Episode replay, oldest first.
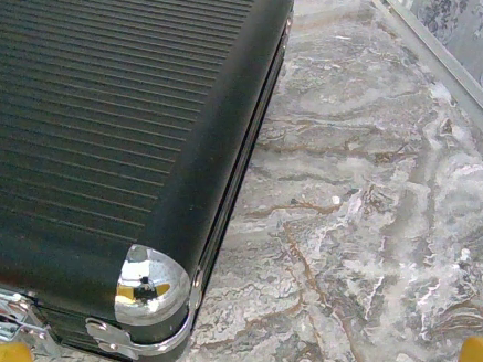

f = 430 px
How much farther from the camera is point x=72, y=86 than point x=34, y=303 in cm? 3.8
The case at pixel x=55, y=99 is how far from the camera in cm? 14.7
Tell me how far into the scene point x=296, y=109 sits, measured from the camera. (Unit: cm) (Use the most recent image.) 25.6
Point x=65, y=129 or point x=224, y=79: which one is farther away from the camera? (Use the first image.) point x=224, y=79
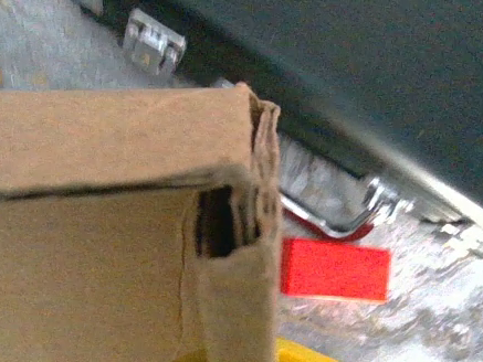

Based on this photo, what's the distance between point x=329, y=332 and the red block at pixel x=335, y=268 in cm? 5.3
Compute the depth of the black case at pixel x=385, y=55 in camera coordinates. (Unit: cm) 19.9
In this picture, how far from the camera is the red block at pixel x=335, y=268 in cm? 22.3
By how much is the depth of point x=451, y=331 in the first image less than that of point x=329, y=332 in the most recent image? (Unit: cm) 8.2
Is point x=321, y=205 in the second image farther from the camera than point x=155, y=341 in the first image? yes
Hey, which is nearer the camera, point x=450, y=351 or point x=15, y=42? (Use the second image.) point x=15, y=42
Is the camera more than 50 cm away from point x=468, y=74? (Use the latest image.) no
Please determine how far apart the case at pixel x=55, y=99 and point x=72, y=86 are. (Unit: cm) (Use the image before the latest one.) 0.9
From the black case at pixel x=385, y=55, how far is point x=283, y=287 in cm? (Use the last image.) 12.2
